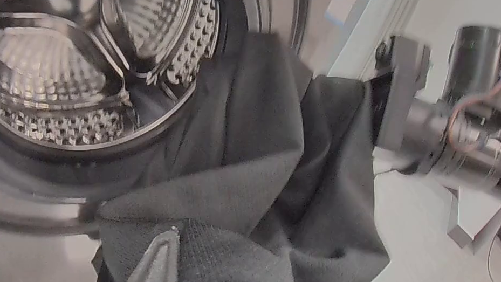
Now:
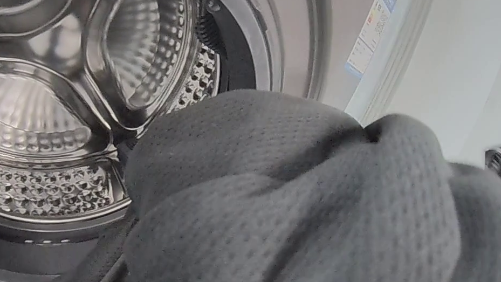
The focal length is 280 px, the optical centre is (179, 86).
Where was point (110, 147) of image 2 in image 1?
[122, 92]
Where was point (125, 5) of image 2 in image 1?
out of view
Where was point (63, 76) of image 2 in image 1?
[81, 28]
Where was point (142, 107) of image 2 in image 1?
[151, 55]
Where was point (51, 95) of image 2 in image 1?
[68, 47]
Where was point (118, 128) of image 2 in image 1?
[130, 74]
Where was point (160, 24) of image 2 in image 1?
out of view
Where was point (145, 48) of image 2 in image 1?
[152, 2]
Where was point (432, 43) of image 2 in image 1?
[432, 4]
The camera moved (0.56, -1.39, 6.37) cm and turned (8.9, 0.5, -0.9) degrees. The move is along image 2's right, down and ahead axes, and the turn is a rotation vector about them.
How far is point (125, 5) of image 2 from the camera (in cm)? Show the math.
In image 1: out of view, so can't triangulate
Estimated depth ≈ 45.6 cm
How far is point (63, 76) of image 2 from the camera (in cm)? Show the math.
In image 1: (81, 28)
Lens distortion: small
With the camera's turn undone = (81, 28) rotated by (-8.9, -0.5, 0.9) degrees = (81, 71)
Shift in x = 81 − 63 = 18 px
Pixels from centre = 81 − 179 = -98 px
Depth = (focal length × move right − pixels from centre × move ahead) ÷ shift = (280 × 0.56 − (-98) × 6.37) ÷ 18 = (156.8 − (-624.26)) ÷ 18 = 781.06 ÷ 18 = 43.4 cm
